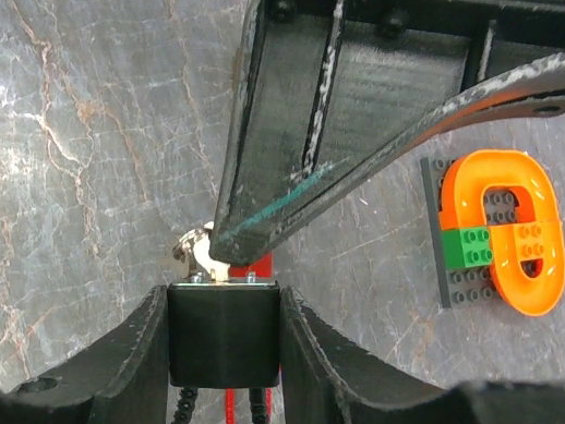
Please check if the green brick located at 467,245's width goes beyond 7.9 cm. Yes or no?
No
